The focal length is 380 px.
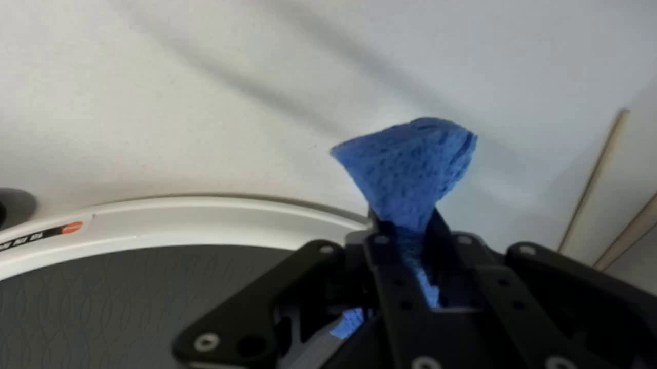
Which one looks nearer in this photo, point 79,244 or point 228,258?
point 79,244

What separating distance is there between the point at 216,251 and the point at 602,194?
0.280 meters

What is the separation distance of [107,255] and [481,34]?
23.0 centimetres

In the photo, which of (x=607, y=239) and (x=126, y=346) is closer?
(x=126, y=346)

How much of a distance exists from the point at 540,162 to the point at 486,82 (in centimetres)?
8.1

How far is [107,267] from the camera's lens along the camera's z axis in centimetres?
20.6

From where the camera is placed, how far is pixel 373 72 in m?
0.197

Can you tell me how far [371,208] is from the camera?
144 mm

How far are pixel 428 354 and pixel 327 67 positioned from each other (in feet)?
0.501

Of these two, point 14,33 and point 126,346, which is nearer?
point 14,33

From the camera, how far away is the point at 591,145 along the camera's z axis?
0.838ft

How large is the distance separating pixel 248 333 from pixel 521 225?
0.260 m

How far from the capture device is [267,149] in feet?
0.686

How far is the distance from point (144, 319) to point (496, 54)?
0.260m

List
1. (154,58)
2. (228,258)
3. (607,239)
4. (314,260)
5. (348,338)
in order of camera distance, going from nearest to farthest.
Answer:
(348,338), (314,260), (154,58), (228,258), (607,239)

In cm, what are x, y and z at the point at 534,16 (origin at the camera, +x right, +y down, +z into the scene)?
(10.7, -8.9, 19.8)

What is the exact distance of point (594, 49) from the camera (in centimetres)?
21.6

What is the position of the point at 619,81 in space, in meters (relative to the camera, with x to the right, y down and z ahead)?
(0.177, -0.064, 0.231)

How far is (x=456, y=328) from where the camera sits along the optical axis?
0.287 ft

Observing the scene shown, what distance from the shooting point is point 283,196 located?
0.750 feet

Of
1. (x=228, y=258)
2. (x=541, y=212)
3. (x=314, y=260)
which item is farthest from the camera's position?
(x=541, y=212)

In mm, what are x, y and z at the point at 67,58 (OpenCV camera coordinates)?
(-115, -56, 165)

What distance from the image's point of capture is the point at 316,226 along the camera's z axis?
0.218 m
